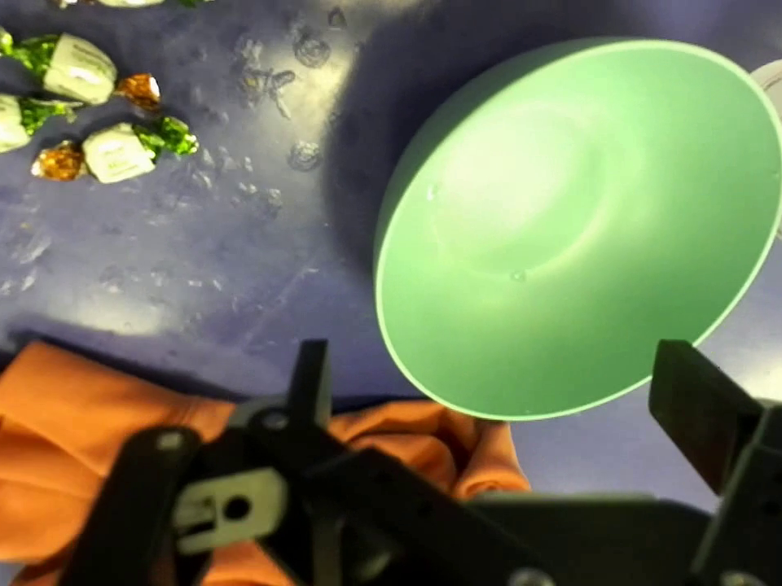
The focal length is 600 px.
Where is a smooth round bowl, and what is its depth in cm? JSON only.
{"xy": [580, 214], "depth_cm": 29.4}
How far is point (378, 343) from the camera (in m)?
0.321
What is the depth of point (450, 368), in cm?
26.7
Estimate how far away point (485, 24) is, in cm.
23.8
